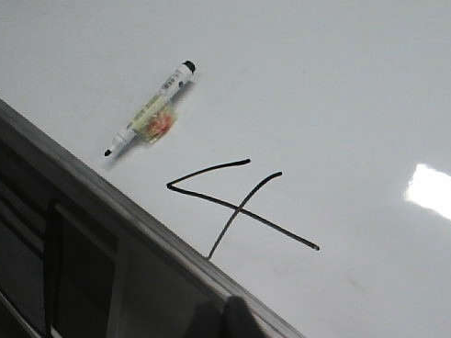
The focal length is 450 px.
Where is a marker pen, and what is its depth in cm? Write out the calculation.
Position in the image: (186, 69)
Endpoints: (106, 155), (193, 63)
Size in pixels = √((193 − 106)² + (155 − 63)²) = 127 px
Physical size ≈ 13.5 cm
Distance = focal length × physical size / size in pixels = 450 × 13.5 / 127 = 47.8 cm
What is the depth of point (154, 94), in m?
0.473
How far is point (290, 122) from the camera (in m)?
0.434
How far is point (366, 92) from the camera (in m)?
0.422
